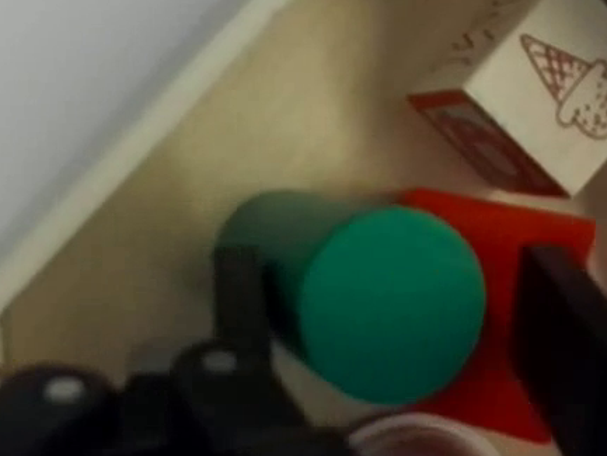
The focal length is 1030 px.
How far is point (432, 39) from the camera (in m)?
0.214
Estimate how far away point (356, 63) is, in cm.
21.2
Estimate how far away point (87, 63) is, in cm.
20.5
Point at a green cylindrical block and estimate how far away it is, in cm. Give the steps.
Pixel: (376, 279)
Opposite edges: (291, 347), (425, 213)
Span in the image = √((425 - 291)² + (347 - 213)²) = 190 px
Physical span ≈ 3.0 cm
Depth = focal length × physical span / span in the image = 1030 × 3.0 / 190 = 16.3 cm
